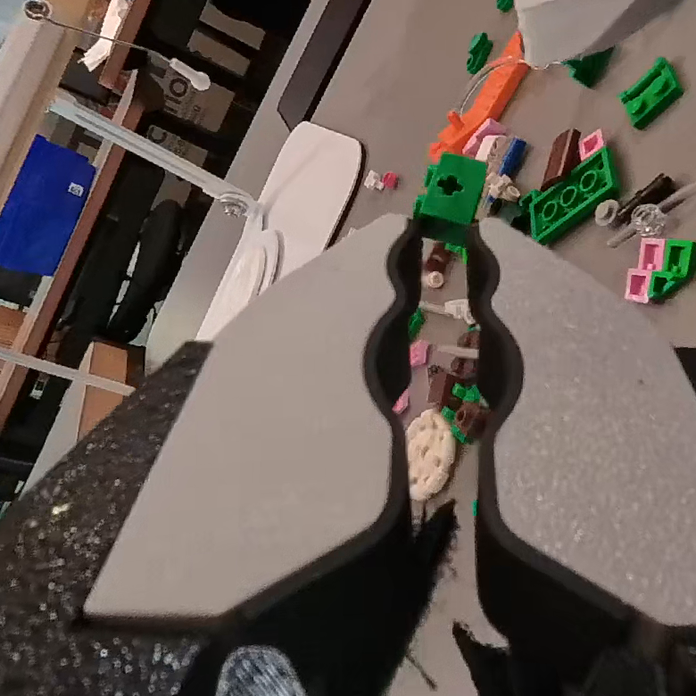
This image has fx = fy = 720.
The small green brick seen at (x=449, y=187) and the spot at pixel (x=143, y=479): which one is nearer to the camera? The spot at pixel (x=143, y=479).
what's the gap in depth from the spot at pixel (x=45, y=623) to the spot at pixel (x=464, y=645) 12.2 centimetres.
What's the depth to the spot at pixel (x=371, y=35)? 43.1 centimetres.
